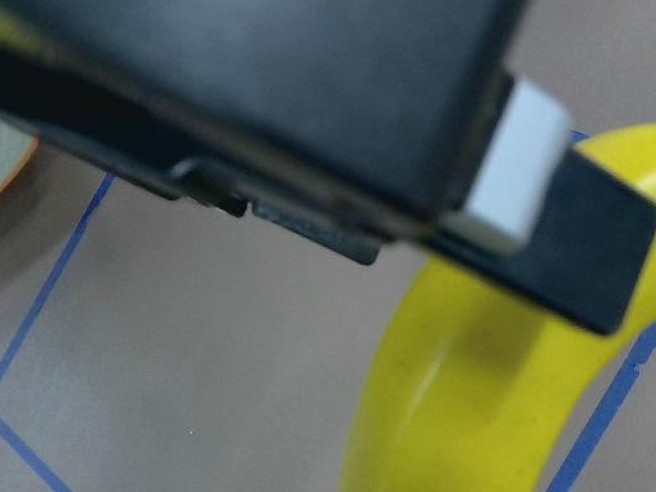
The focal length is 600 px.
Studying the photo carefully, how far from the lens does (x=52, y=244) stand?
1.675ft

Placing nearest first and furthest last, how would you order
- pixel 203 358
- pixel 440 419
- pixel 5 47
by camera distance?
pixel 5 47, pixel 440 419, pixel 203 358

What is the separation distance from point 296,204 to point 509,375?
0.06m

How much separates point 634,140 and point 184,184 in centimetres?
8.5

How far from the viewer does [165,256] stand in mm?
464

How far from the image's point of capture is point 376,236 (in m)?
0.07

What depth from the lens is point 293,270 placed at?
16.52 inches

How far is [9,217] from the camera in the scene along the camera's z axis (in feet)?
1.76

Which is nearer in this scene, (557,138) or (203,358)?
(557,138)

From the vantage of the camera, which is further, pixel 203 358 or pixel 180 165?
pixel 203 358

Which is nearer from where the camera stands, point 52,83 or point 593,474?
point 52,83

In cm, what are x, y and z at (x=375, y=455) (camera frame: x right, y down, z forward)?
(0.8, 3.7, 10.7)

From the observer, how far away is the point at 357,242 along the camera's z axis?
18.0 centimetres

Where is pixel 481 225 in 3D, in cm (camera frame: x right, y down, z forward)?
(1.9, -0.3, 7.4)

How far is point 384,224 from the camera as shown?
6.3 cm

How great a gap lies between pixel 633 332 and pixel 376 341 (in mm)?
281

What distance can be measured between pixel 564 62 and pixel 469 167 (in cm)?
34.2

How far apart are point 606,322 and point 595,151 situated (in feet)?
0.13

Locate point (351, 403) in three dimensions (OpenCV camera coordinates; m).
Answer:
(0.016, 0.102, 0.388)

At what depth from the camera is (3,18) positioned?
0.05 metres

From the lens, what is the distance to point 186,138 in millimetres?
84

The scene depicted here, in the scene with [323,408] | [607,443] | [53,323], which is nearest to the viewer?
[607,443]

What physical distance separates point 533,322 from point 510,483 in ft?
0.10
